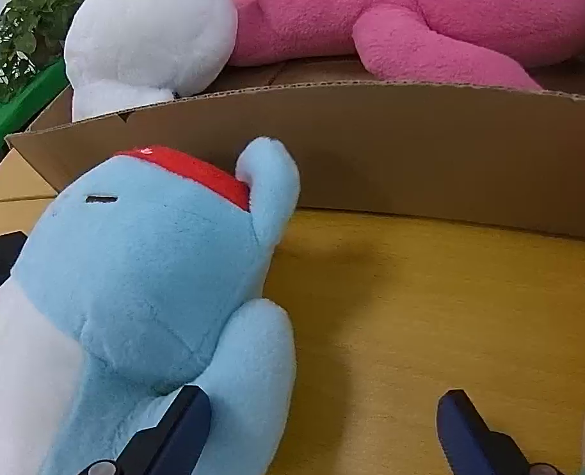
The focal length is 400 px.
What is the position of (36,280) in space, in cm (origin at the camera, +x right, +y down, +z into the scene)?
(-9.4, 1.2, 12.2)

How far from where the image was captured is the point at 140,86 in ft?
0.881

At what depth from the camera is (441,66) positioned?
8.01 inches

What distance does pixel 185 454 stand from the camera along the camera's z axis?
3.39 inches

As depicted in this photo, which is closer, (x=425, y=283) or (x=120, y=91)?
(x=425, y=283)

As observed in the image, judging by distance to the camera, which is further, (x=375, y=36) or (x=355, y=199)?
(x=375, y=36)

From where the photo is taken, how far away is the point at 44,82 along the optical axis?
0.967 m

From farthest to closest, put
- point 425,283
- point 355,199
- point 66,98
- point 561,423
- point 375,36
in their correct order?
1. point 66,98
2. point 375,36
3. point 355,199
4. point 425,283
5. point 561,423

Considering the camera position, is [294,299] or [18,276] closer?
[18,276]

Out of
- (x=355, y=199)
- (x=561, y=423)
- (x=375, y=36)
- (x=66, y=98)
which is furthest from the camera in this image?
(x=66, y=98)

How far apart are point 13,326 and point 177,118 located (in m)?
0.122

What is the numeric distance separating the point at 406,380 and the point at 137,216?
0.120 meters

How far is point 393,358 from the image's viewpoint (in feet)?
0.508

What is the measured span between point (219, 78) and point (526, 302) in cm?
33.1

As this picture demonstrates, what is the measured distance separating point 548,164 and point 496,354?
8.1cm

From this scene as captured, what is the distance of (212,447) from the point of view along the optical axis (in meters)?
0.103

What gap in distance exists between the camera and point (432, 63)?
8.14 inches

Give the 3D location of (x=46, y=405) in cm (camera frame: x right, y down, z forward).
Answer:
(-8.1, 5.1, 10.1)

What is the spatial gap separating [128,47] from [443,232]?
24.3 centimetres

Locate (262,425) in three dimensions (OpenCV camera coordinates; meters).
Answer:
(-0.010, 0.055, 0.108)

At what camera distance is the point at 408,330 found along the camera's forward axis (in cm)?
16.1

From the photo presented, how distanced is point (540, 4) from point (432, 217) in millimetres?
158

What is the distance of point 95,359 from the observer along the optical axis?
11.1 centimetres
